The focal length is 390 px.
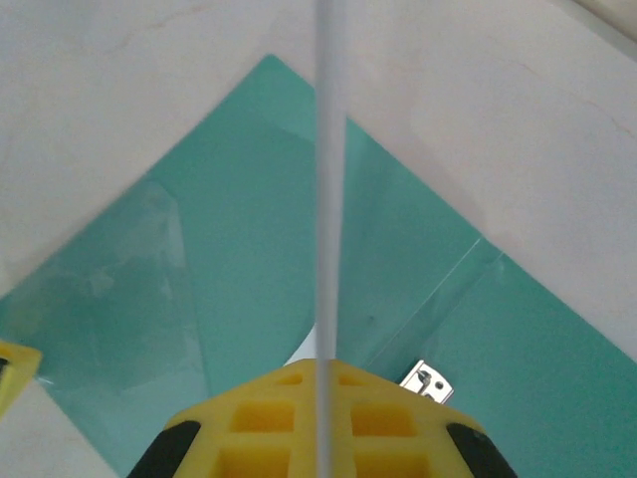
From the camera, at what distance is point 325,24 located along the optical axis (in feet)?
1.153

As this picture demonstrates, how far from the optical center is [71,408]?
0.918 feet

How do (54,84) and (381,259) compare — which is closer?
(381,259)

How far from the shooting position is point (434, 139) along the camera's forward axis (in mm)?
327

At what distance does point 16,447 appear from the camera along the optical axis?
275 mm

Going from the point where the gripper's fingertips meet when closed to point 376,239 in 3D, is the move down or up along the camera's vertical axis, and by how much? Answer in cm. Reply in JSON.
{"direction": "up", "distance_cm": 3.3}

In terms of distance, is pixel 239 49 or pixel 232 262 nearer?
pixel 232 262

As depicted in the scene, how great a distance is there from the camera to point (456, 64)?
0.344 meters

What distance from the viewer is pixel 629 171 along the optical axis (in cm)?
32.1

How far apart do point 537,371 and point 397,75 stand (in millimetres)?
264

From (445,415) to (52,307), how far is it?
0.322 metres

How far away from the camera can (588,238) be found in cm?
30.8

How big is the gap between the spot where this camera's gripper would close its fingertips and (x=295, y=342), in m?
0.200

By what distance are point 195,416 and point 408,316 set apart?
0.810ft

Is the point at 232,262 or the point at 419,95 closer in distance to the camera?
the point at 232,262

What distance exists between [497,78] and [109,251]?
1.170 ft

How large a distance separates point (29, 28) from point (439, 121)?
377 mm

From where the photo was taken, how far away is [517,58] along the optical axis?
0.345 meters

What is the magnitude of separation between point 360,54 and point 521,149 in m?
0.161

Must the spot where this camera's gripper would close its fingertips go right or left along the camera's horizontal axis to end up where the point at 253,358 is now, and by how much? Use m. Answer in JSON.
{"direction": "left", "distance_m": 0.048}

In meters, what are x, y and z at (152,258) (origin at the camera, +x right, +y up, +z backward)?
(-0.128, -0.015, -0.304)

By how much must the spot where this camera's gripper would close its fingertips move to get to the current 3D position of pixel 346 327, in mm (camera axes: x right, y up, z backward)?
(21, -32, -197)

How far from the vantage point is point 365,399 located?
0.071m

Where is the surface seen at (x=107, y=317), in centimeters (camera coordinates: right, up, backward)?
(-15.8, -5.9, -29.4)

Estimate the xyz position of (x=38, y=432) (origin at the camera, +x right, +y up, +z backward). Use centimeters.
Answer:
(-19.9, -13.8, -27.7)
